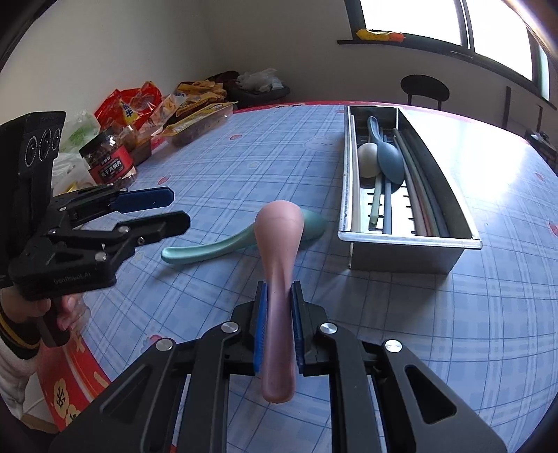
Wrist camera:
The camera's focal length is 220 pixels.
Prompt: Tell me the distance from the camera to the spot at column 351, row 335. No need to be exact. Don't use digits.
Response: Seventy-three millimetres

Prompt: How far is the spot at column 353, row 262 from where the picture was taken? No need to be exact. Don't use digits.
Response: One hundred thirty-nine millimetres

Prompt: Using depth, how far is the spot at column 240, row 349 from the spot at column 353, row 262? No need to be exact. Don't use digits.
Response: Ninety-seven millimetres

